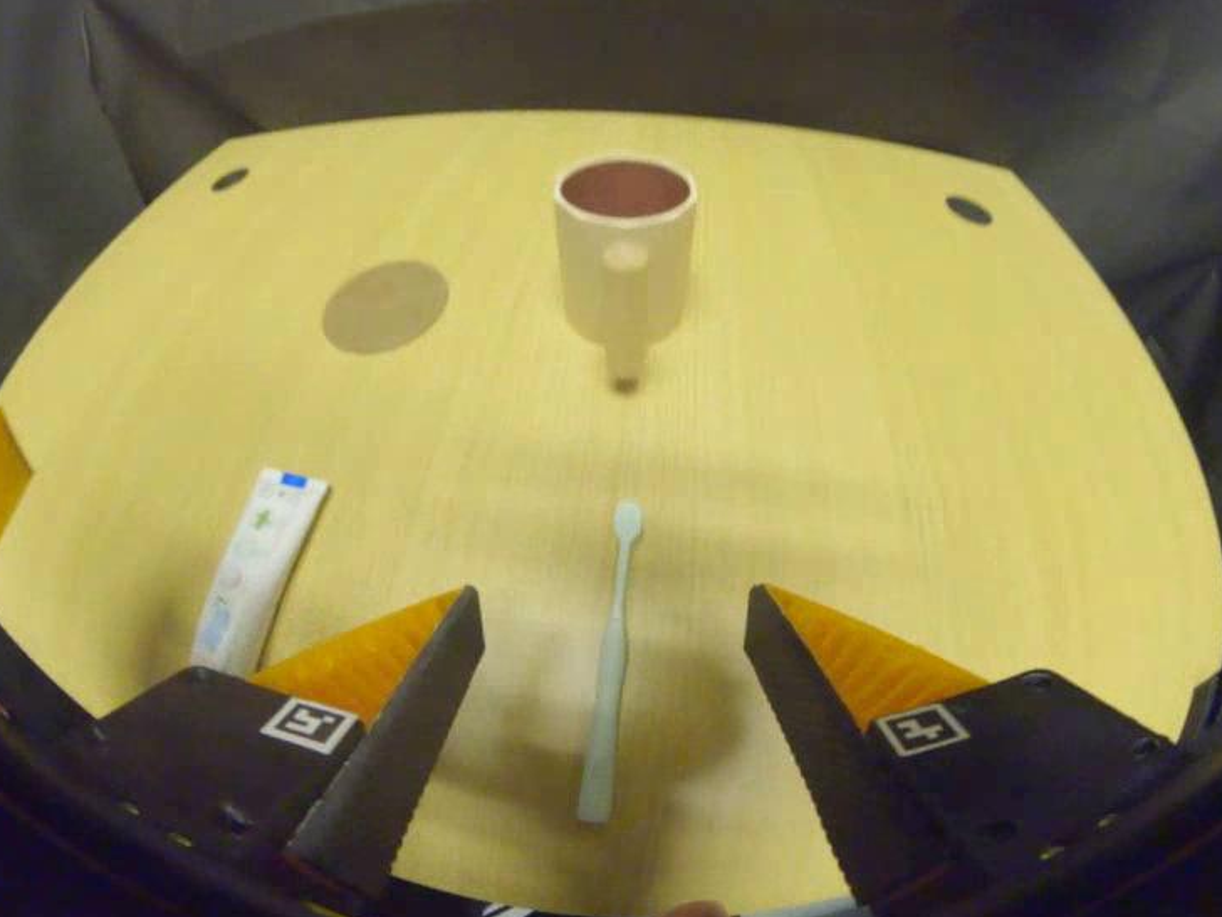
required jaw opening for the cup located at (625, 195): 0.07 m.
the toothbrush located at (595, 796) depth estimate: 0.17 m.
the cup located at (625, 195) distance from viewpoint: 0.31 m.
